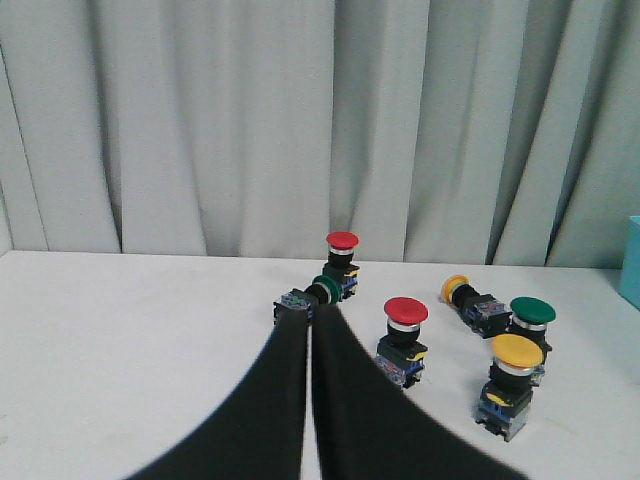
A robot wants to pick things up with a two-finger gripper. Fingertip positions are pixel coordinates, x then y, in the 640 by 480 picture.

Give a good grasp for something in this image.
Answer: [[472, 368], [550, 393]]

